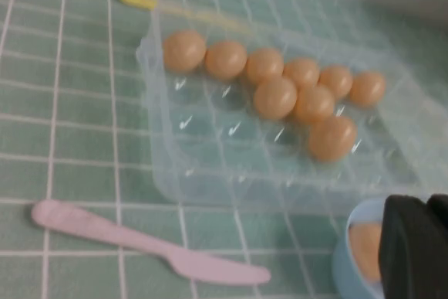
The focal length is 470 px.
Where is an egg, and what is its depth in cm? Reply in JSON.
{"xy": [183, 48], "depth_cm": 45.9}
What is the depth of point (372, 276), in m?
0.351
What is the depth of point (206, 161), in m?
0.414
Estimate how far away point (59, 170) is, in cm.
34.7
